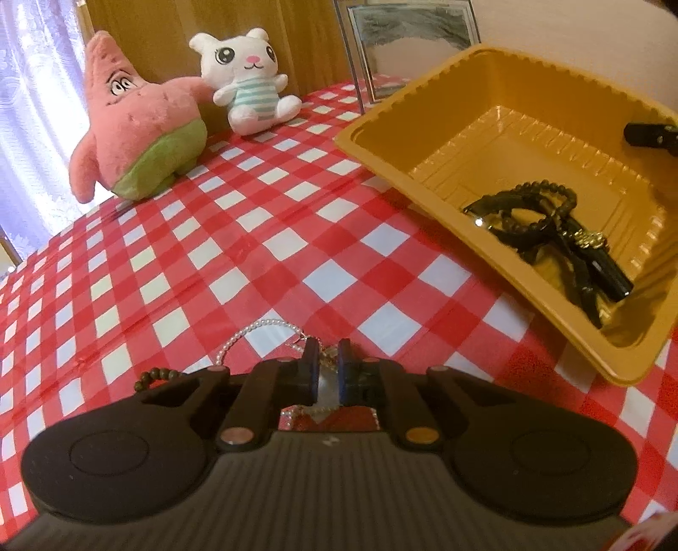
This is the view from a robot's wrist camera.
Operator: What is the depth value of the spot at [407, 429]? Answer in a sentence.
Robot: The spot at [407, 429] has a depth from the camera of 62 millimeters.
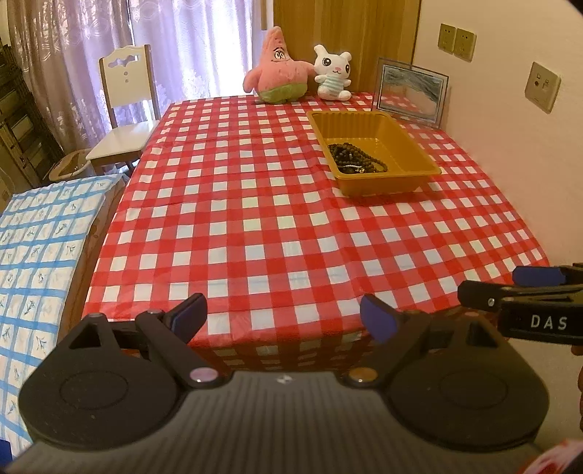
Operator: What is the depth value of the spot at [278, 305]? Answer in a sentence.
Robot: The spot at [278, 305] has a depth from the camera of 328 millimeters.
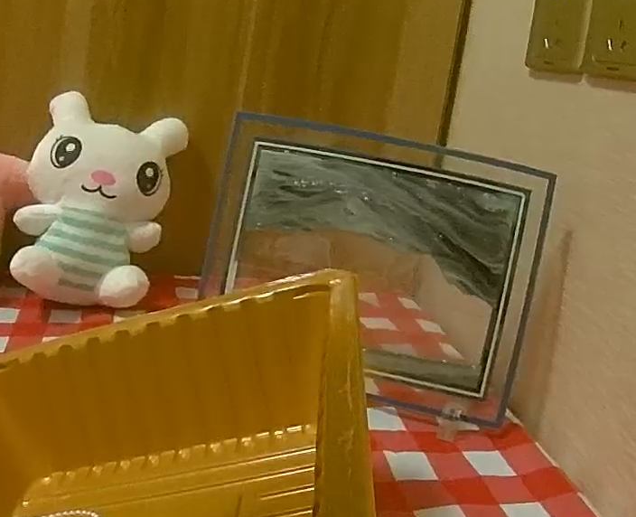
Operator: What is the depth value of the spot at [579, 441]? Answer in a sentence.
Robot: The spot at [579, 441] has a depth from the camera of 395 millimeters.
